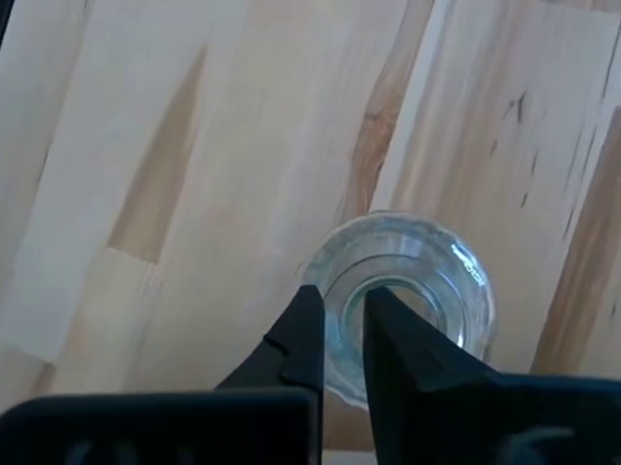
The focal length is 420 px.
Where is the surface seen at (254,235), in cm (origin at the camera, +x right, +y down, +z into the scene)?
(-2.4, 0.1, 17.6)

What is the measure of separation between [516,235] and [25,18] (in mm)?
236

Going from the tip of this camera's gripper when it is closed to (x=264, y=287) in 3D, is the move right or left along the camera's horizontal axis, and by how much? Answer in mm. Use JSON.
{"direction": "left", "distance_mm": 27}

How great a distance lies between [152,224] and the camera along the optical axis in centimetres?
18.4

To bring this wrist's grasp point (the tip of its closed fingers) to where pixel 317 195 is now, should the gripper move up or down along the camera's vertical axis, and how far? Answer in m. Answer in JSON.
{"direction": "up", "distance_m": 0.033}

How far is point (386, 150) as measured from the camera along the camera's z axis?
0.548 ft

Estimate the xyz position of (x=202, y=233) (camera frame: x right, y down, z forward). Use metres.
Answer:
(-0.047, 0.000, 0.180)

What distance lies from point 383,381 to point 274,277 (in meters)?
0.099

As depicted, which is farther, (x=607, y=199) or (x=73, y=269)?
(x=73, y=269)

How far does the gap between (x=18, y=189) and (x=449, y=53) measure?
7.89 inches

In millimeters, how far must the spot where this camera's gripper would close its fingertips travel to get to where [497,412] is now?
67

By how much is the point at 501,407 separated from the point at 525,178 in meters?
0.136

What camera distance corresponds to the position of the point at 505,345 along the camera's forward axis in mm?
161

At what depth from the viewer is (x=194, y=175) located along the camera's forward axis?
0.590 ft

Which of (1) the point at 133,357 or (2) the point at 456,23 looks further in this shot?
(1) the point at 133,357

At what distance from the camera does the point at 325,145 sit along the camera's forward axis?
0.171 metres

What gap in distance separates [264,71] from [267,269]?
82 mm

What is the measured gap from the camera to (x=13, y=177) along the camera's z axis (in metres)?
0.194

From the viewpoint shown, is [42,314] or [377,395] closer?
[377,395]

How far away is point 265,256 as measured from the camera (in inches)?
6.92

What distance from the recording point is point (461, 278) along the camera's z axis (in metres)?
0.157

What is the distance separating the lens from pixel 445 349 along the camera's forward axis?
7.1 centimetres

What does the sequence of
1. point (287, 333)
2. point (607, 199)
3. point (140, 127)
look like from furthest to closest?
point (140, 127) → point (607, 199) → point (287, 333)

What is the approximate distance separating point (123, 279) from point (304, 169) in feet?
0.314

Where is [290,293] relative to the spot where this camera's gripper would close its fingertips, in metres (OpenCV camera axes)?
(-0.016, 0.007, 0.065)

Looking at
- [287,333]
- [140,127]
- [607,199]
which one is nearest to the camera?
[287,333]

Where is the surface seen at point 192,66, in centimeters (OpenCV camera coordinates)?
(-5.1, -7.1, 17.9)
